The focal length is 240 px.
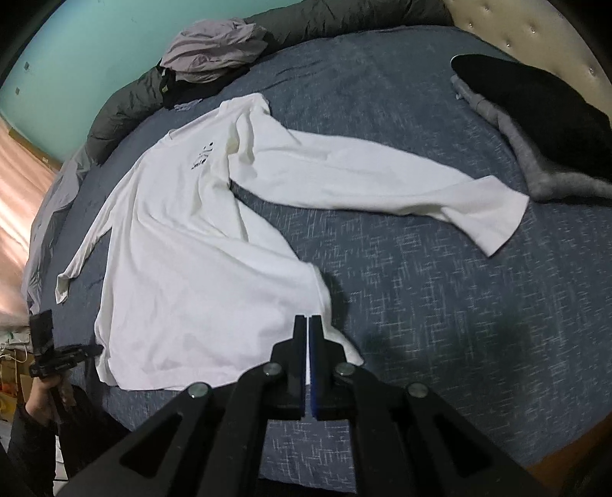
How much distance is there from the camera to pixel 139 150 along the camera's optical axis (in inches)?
23.55

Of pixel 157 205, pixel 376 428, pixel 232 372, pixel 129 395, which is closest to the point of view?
pixel 376 428

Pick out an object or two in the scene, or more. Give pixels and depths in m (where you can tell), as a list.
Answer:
- padded headboard [516,27]
- crumpled lilac-grey garment [214,50]
- dark blue bedspread [439,306]: 0.181 m
- white long-sleeve shirt [183,244]: 0.310 m

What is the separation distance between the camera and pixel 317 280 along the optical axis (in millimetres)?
211

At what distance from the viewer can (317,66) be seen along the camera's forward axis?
456mm

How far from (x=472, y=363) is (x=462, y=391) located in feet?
0.085

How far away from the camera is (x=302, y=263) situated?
8.81 inches

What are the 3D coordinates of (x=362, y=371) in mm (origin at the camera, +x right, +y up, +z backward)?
(21, -41, -80)

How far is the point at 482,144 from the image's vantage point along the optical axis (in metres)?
0.215

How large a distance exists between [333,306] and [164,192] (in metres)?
0.406

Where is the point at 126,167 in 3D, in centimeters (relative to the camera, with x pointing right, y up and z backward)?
(-62.6, 32.8, -58.9)

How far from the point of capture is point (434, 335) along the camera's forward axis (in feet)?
0.568

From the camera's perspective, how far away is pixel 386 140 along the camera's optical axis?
28.1 centimetres

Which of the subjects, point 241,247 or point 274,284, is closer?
point 274,284

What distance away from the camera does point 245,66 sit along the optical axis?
589mm

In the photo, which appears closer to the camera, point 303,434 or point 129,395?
point 303,434

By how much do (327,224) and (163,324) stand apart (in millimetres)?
254

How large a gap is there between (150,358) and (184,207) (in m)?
0.247
